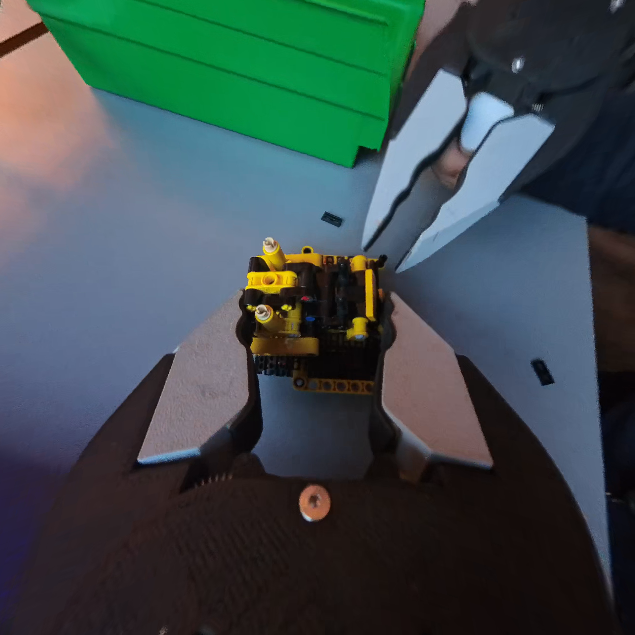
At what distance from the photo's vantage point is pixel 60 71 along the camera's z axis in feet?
0.845

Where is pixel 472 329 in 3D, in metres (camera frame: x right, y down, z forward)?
(0.114, 0.009, 0.196)

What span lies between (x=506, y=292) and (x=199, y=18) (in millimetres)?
291

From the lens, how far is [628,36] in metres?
0.122

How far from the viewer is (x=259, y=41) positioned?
0.177 meters

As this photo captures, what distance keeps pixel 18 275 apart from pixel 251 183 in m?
0.173

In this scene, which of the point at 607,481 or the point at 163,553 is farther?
the point at 607,481

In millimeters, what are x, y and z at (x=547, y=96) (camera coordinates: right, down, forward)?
(118, -113, 136)

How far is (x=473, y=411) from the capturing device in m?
0.071

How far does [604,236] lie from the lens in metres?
1.354

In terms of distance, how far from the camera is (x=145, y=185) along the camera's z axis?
21.5 centimetres

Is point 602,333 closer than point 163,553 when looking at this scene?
No

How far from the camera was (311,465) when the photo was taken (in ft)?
0.493

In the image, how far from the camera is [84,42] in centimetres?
21.5

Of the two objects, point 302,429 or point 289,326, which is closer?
point 289,326

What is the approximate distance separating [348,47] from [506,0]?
8.2 cm

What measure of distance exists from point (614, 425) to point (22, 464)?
452 millimetres
